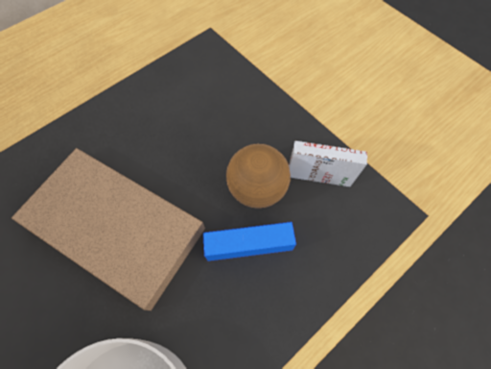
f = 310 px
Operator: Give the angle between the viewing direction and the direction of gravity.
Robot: about 24 deg
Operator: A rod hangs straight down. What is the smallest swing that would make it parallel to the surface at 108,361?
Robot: about 90 deg
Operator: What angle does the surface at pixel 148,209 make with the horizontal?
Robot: about 0 deg
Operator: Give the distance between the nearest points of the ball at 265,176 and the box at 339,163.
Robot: about 0.2 inches
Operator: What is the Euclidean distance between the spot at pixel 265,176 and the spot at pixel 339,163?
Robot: about 3.2 inches
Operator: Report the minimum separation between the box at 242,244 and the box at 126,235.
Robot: about 0.3 inches
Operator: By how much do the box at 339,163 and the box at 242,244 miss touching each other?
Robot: about 2.4 inches
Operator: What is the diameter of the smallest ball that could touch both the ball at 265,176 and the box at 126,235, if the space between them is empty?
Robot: about 1.6 inches
